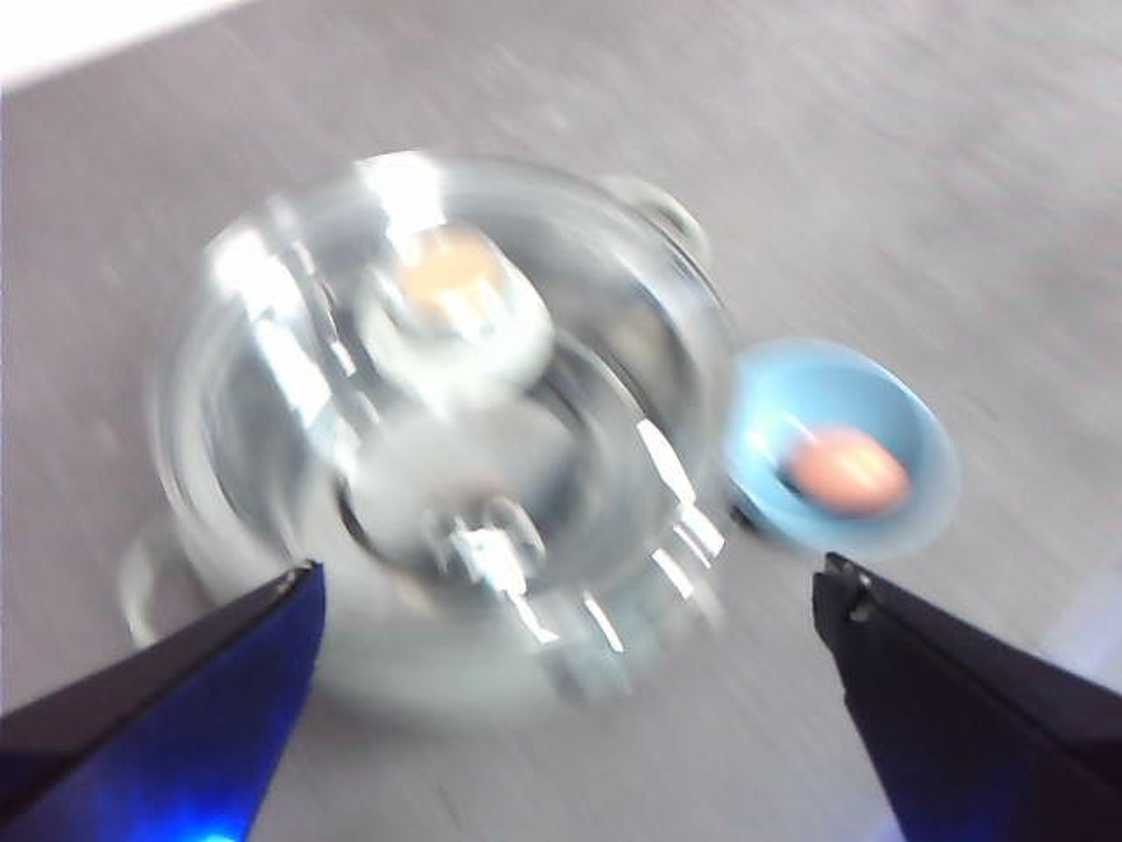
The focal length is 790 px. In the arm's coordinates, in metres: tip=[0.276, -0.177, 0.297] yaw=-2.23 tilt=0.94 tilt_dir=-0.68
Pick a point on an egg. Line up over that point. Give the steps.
Egg: at (838, 465)
Where the gripper would land: (557, 821)
Offset right in the image: about 0.150 m
Offset up in the image: about 0.167 m
Image right, in the arm's axes = (cos(yaw), sin(yaw)) = (cos(-2.23), sin(-2.23)) = (-0.612, -0.790)
Image up, in the arm's axes = (-sin(yaw), cos(yaw)) = (0.790, -0.612)
Move = offset right * image right + offset up * image up = 0.150 * (-0.612, -0.790) + 0.167 * (0.790, -0.612) = (0.040, -0.221) m
Target = tip + move = (0.276, -0.177) + (0.040, -0.221) = (0.316, -0.398) m
Distance to move = sqrt(0.040^2 + (-0.221)^2) = 0.225 m
Lined up before the move (within 0.02 m)? 0.225 >= 0.02, so no
